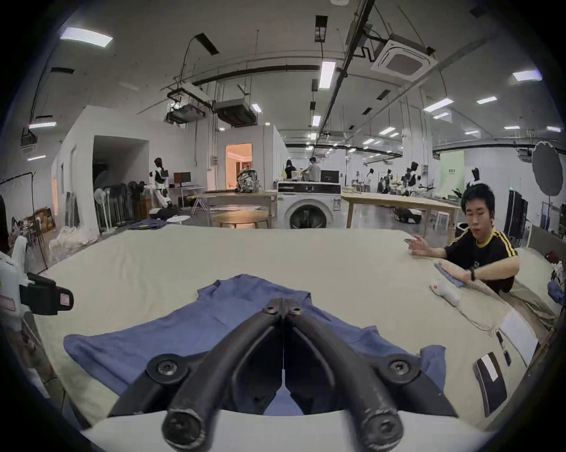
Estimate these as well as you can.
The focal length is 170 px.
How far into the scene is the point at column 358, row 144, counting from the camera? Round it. 7.3 m.
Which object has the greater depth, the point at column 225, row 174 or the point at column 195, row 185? The point at column 225, row 174.
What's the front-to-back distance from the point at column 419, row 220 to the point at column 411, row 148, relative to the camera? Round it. 1.4 m.
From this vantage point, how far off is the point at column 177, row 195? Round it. 4.9 m.
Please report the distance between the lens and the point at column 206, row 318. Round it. 0.3 m.
